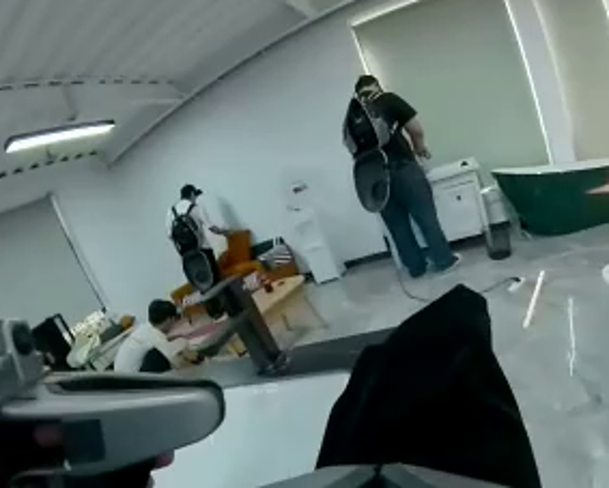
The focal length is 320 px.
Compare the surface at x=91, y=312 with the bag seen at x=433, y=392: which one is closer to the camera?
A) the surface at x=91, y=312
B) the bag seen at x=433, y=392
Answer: B) the bag seen at x=433, y=392
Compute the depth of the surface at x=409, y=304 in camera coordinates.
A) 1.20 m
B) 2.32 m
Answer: B) 2.32 m
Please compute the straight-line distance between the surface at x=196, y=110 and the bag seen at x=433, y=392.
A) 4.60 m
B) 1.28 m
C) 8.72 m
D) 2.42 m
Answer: A) 4.60 m
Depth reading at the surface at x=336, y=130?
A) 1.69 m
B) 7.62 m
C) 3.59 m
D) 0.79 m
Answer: C) 3.59 m
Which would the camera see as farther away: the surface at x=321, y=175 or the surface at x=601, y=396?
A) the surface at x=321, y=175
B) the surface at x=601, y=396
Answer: A) the surface at x=321, y=175
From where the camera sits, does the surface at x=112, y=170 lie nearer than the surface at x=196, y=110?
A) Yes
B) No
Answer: B) No
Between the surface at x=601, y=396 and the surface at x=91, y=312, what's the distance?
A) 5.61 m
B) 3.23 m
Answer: A) 5.61 m
